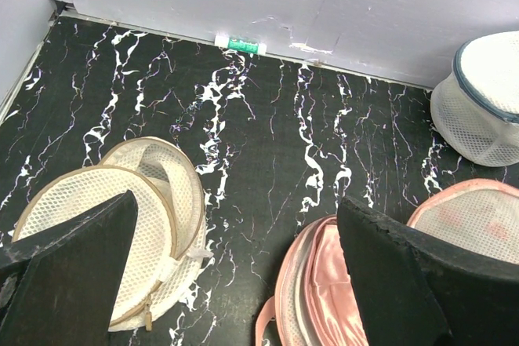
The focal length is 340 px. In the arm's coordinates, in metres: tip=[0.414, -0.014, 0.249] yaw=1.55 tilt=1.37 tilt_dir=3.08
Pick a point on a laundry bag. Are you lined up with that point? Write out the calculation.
Laundry bag: at (505, 98)
Going straight down, the gripper lands at: (201, 284)
Gap right in the picture ≈ 0.338 m
Gap up in the picture ≈ 0.198 m
Picture right, in the arm's axes = (cos(yaw), sin(yaw)) = (cos(1.55), sin(1.55)) = (0.021, 1.000)
Picture up, in the arm's axes = (-sin(yaw), cos(yaw)) = (-1.000, 0.021)
Move = gap right × picture right + gap up × picture up = 0.338 × (0.021, 1.000) + 0.198 × (-1.000, 0.021) = (-0.191, 0.342) m
New position = tip + move = (0.414, -0.014) + (-0.191, 0.342) = (0.223, 0.328) m
Distance to move = √((-0.191)² + 0.342²) = 0.392 m
Lined up (within 0.02 m)? 0.392 ≥ 0.02, so no
